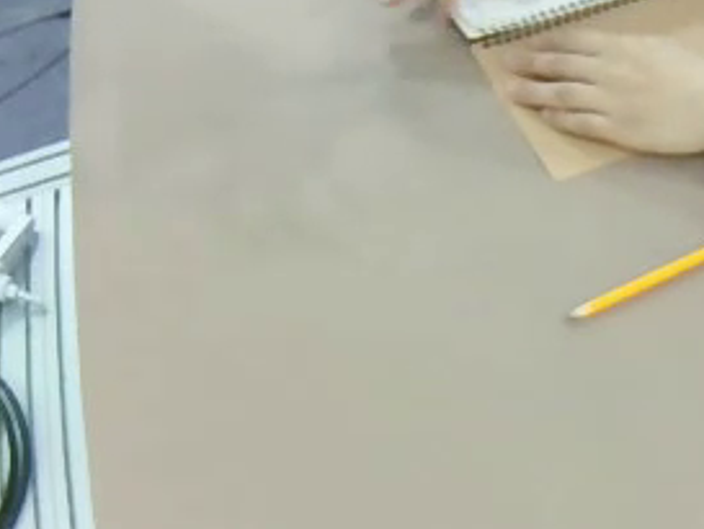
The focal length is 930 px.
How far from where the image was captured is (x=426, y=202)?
0.603 m

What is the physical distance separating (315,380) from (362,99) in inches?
8.72

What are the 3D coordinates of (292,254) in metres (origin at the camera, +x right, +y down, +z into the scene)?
(-0.038, -0.007, 0.596)

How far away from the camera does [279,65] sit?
0.695m

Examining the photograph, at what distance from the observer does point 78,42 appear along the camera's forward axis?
0.752 metres

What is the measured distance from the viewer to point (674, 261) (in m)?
0.543

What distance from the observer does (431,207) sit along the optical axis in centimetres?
60.0

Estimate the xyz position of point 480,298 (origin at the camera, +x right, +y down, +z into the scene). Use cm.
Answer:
(7.7, 2.0, 55.8)

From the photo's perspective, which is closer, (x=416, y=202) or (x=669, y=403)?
(x=669, y=403)

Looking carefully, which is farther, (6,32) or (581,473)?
(6,32)

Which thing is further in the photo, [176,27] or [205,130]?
[176,27]

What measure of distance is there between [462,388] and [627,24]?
12.70 inches

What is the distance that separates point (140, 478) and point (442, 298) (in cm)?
20.9

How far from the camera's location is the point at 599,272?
1.823ft

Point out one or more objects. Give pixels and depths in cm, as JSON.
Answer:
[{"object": "yellow pencil", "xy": [687, 264], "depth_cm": 54.1}]

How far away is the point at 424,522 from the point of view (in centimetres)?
48.7

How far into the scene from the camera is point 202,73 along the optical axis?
27.71 inches

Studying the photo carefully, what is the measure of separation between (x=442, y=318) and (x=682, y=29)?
0.999 ft
